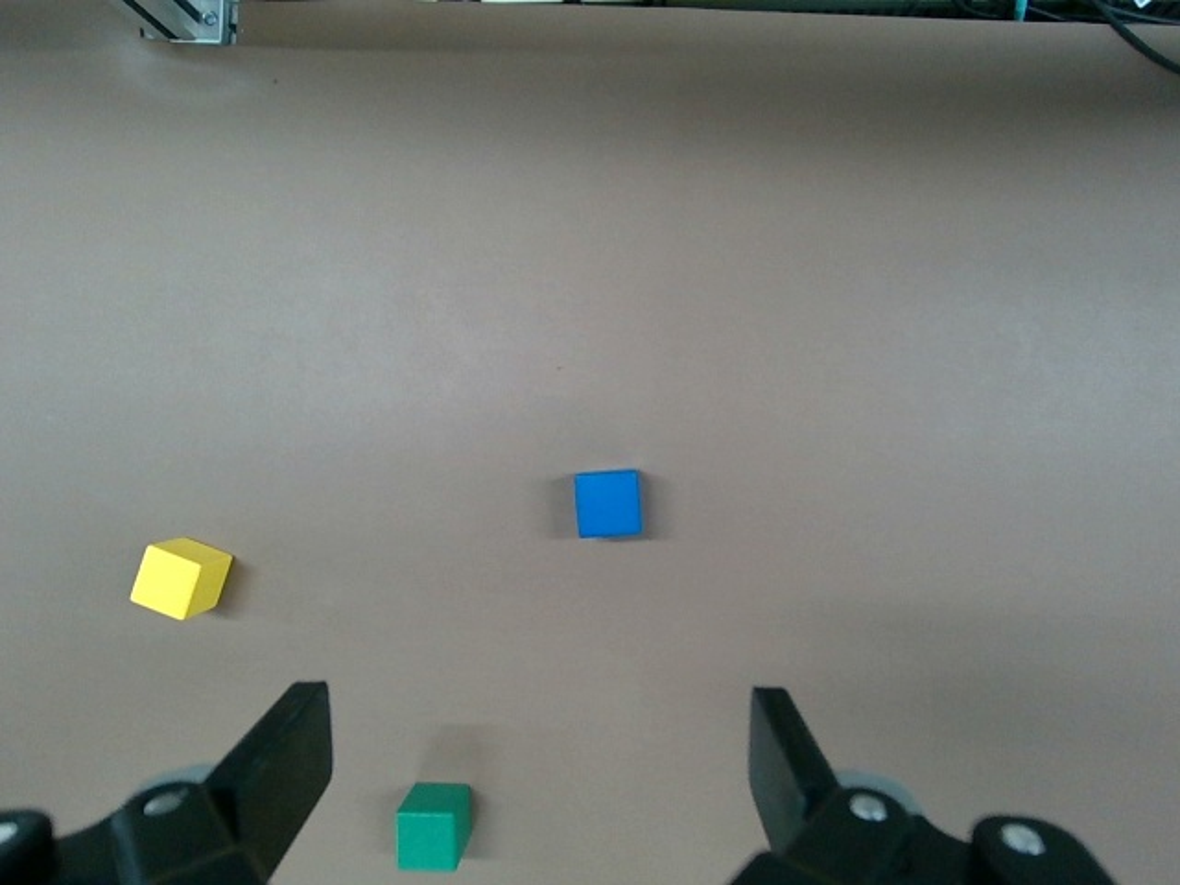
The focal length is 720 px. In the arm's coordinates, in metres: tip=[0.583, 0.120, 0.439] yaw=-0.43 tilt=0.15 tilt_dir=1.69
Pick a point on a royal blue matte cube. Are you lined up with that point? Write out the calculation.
Royal blue matte cube: pixel (609, 502)
Spot straight below the gripper: (617, 528)
Offset right in the picture: about -0.006 m
Offset up in the picture: about 0.020 m
Picture right, in the arm's axes = (cos(yaw), sin(yaw)) = (cos(-0.43), sin(-0.43)) = (0.909, -0.417)
Picture up, in the arm's axes = (-sin(yaw), cos(yaw)) = (0.417, 0.909)
Move = offset right * picture right + offset up * picture up = -0.006 * (0.909, -0.417) + 0.020 * (0.417, 0.909) = (0.003, 0.021) m
Target = tip + move = (0.583, 0.120) + (0.003, 0.021) = (0.586, 0.141) m
Distance to move = sqrt(0.003^2 + 0.021^2) = 0.021 m
Lined up (within 0.02 m)? 0.021 >= 0.02, so no
